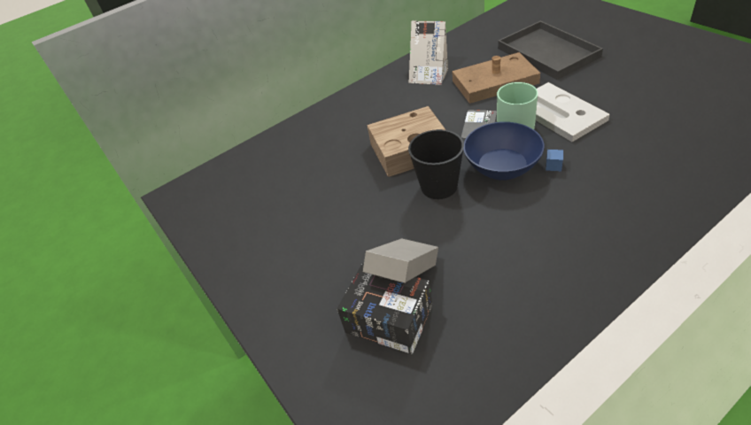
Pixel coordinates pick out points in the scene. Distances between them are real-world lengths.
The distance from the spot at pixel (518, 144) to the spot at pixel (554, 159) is 2.9 inches.
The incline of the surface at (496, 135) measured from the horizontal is 57°.
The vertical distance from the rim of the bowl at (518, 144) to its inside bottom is 1.5 inches.
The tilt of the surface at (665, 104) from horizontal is 0°.
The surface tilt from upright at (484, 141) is 35°.
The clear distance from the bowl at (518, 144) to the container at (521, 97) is 0.4 inches.
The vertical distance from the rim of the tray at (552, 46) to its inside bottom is 0.6 inches.
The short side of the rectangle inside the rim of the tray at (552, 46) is 4.5 inches.
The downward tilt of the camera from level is 45°.
